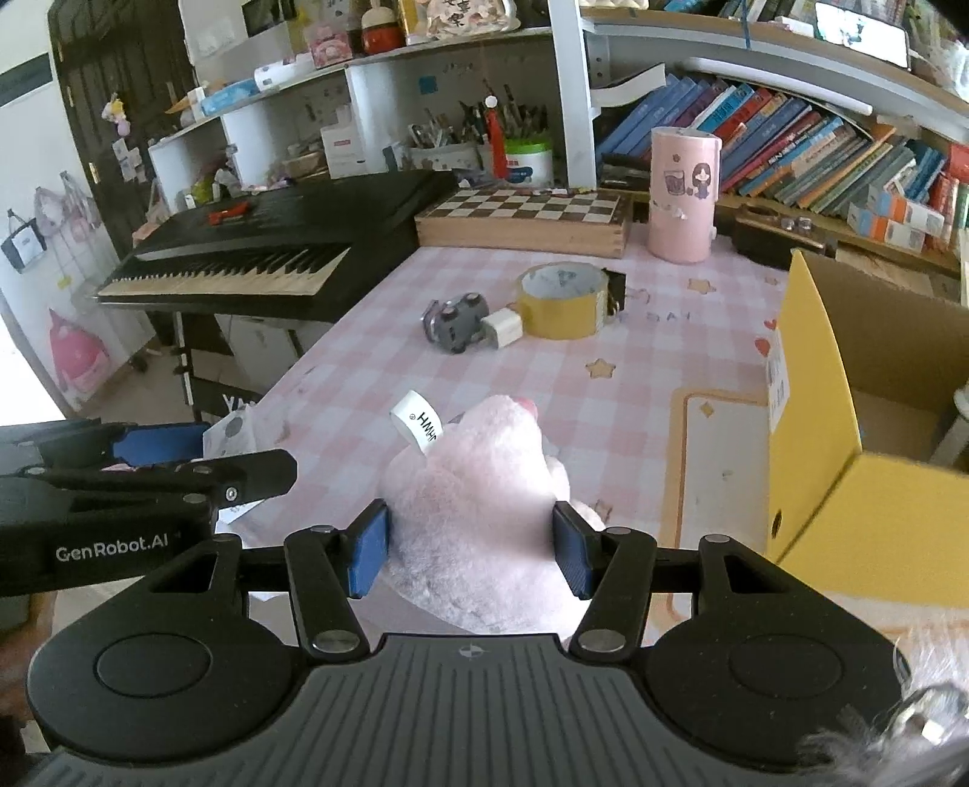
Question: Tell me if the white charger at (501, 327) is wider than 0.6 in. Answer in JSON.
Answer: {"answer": true}

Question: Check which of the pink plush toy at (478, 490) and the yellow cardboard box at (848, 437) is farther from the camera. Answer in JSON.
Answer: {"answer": "yellow cardboard box"}

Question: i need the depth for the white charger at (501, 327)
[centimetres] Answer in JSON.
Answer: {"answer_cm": 40.1}

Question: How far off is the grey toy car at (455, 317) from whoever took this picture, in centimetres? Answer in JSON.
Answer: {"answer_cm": 39.8}

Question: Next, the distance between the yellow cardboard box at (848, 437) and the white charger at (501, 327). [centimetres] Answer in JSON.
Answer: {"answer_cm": 30.1}

